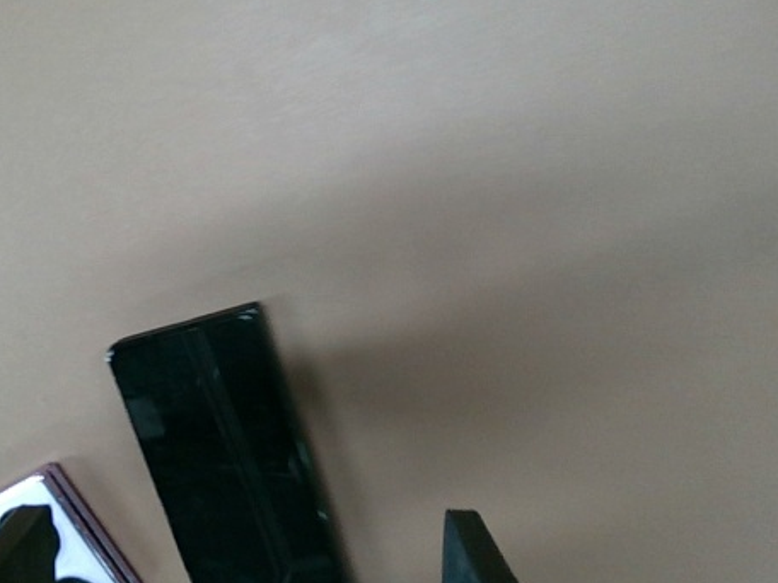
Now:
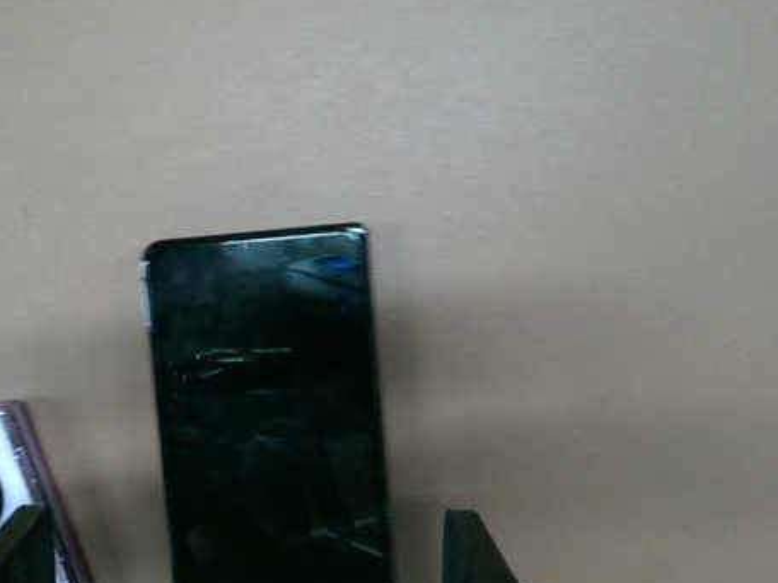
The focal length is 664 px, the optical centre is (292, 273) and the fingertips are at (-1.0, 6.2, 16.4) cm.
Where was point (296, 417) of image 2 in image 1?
[242, 449]
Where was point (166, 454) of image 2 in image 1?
[158, 486]
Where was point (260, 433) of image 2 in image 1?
[219, 464]
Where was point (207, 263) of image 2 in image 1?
[152, 354]
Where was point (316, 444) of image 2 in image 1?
[260, 465]
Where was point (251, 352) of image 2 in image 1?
[199, 410]
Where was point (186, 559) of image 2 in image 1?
[188, 553]
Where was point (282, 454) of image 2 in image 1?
[238, 475]
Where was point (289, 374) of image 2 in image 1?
[229, 421]
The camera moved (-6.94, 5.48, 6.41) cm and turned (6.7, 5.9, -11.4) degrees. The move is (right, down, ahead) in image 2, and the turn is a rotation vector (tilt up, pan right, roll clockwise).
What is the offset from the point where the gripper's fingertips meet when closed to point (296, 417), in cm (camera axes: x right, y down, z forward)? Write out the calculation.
Match in image 1: (242, 449)
Lens distortion: small
With the camera's turn undone = (242, 449) rotated by (-6.7, -5.9, 11.4) degrees = (126, 517)
Disparity in x = 126 - 296 = -170 px
Pixels from centre = 126 - 292 = -166 px
Depth = (focal length × move right - pixels from centre × move ahead) / disparity = (664 × (-6.94) - (-166) × 6.41) / (-170) = (-4608.16 - (-1064.06)) / (-170) = -3544.1 / (-170) = 20.8 cm
Right of the camera = (x - centre x) × depth / focal length = (296 - 292) × 20.8 / 664 = 0.1 cm
Down from the camera = (y - centre y) × depth / focal length = (417 - 273) × 20.8 / 664 = 4.5 cm
Offset = (right, down, depth) - fingertips = (0.1, 4.5, 20.8) - (-1.0, 6.2, 16.4) = (1.1, -1.7, 4.4) cm
Between the fingers? no
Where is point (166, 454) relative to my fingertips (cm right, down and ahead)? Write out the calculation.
Match in image 1: (158, 486)
Lens distortion: small
With the camera's turn undone = (158, 486) rotated by (-6.7, -5.9, 11.4) degrees = (27, 542)
Disparity in x = 27 - 166 = -139 px
Pixels from centre = 27 - 292 = -265 px
Depth = (focal length × move right - pixels from centre × move ahead) / disparity = (664 × (-6.94) - (-265) × 6.41) / (-139) = (-4608.16 - (-1698.65)) / (-139) = -2909.51 / (-139) = 20.9 cm
Right of the camera = (x - centre x) × depth / focal length = (166 - 292) × 20.9 / 664 = -4.0 cm
Down from the camera = (y - centre y) × depth / focal length = (454 - 273) × 20.9 / 664 = 5.7 cm
Offset = (right, down, depth) - fingertips = (-4.0, 5.7, 20.9) - (-1.0, 6.2, 16.4) = (-3.0, -0.5, 4.5) cm
Between the fingers? no
